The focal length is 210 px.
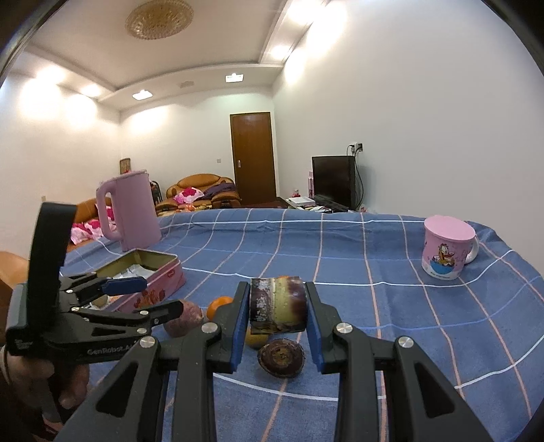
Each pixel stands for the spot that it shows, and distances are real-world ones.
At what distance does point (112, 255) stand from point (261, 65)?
3915mm

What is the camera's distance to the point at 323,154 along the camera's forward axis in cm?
224.9

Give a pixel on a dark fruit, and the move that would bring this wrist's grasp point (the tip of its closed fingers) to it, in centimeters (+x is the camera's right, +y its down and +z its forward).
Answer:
(280, 357), offset (0.5, 7.3, 3.4)

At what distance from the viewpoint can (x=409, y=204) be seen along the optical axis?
44.00 inches

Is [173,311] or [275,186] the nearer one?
[173,311]

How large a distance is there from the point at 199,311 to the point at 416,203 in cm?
130.2

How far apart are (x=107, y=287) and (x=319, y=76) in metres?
2.610

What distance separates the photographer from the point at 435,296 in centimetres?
22.9

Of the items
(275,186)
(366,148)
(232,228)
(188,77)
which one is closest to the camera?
(232,228)

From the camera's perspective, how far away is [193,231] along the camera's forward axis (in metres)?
0.539

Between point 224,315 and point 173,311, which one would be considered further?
point 173,311

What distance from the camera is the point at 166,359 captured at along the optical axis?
6.0 cm

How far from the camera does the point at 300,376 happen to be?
16.0cm

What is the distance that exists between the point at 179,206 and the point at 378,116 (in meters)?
3.014

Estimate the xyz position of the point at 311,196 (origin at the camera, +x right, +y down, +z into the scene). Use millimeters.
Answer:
(450, -451, 2491)

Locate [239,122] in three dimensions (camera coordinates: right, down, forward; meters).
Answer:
(-0.760, -2.419, 4.029)

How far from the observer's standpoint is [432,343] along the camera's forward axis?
0.154m

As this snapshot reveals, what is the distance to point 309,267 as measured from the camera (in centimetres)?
35.8

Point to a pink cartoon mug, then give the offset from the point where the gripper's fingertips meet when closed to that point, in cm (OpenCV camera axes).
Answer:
[445,250], offset (26.7, -1.1, 11.6)
